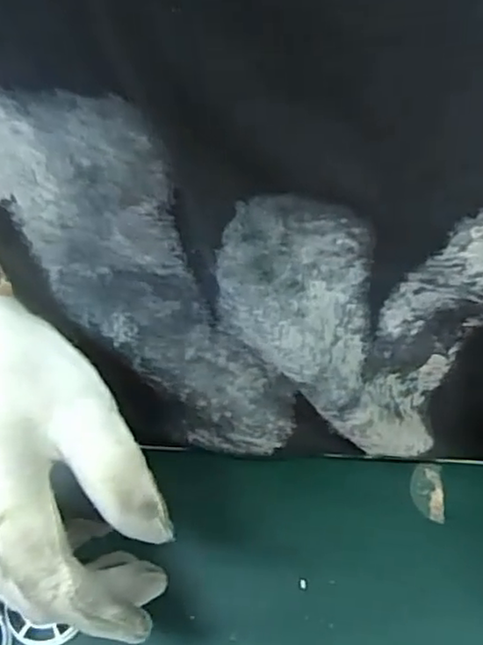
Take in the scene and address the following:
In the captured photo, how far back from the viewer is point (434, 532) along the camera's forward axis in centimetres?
31.0

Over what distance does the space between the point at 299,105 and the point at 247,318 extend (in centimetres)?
7.8

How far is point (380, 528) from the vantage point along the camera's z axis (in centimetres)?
31.3

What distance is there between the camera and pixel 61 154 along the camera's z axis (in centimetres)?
22.7

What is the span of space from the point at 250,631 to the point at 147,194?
0.20 meters

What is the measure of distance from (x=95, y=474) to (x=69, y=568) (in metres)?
0.04

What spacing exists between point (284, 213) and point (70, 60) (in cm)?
8.0

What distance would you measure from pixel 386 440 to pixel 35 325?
165 mm

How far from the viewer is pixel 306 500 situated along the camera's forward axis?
12.87 inches

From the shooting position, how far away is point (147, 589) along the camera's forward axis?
0.25 meters

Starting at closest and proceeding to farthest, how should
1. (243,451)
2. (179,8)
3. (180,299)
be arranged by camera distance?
(179,8) < (180,299) < (243,451)

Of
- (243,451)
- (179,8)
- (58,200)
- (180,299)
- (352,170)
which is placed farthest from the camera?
(243,451)

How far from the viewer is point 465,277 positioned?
249 mm

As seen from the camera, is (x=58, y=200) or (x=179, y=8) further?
(x=58, y=200)

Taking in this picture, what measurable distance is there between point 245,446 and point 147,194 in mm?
145

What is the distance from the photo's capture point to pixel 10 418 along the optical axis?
227 millimetres

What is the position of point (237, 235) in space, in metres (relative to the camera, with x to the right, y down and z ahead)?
(-0.001, -0.027, 0.228)

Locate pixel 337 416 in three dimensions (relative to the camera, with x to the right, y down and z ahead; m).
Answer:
(0.042, 0.042, 0.288)

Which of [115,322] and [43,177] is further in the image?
[115,322]

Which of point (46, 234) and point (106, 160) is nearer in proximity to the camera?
point (106, 160)

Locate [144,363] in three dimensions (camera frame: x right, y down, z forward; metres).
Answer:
(-0.043, 0.019, 0.291)

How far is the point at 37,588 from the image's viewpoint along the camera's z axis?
20.7 cm

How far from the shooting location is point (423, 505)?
0.32 metres
